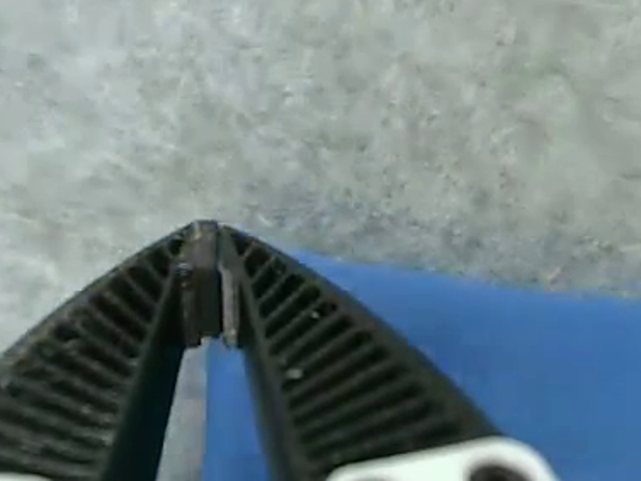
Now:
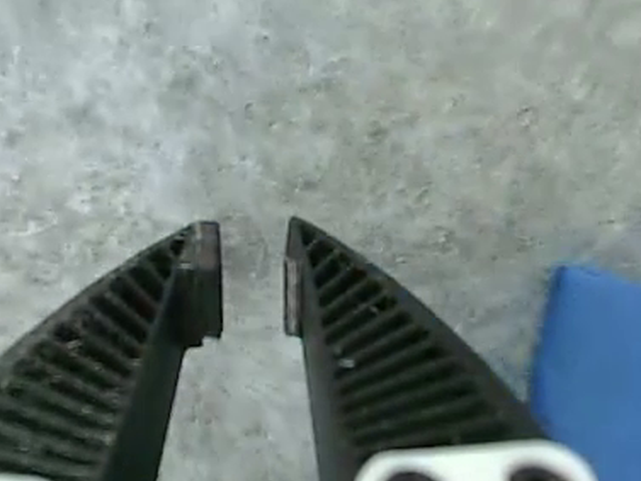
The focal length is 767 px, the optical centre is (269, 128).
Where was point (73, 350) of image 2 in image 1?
on the gripper
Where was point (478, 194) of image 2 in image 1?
[147, 128]
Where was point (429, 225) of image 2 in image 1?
[97, 159]
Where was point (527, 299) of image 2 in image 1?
hidden
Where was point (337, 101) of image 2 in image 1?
out of view
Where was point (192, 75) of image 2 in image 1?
out of view
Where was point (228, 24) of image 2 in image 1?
out of view
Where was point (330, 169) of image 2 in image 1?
out of view
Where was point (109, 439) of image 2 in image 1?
on the gripper
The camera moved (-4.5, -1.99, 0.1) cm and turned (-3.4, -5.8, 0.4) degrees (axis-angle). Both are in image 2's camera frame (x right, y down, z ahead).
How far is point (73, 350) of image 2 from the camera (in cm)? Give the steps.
In image 1: it moves with the camera, so can't triangulate
Depth by eye ≈ 9.5 cm
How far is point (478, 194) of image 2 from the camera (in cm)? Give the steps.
In image 1: (147, 128)
Lens distortion: small
Without the rotation = (147, 128) rotated by (3.4, 5.8, -0.4) degrees = (225, 83)
Disparity in x = 225 - 478 = -253 px
Pixels from centre = 225 - 269 = -44 px
Depth = (focal length · move right - pixels from centre · move ahead) / disparity = (767 · (-4.5) - (-44) · 0.1) / (-253) = (-3451.5 - (-4.4)) / (-253) = -3447.1 / (-253) = 13.6 cm
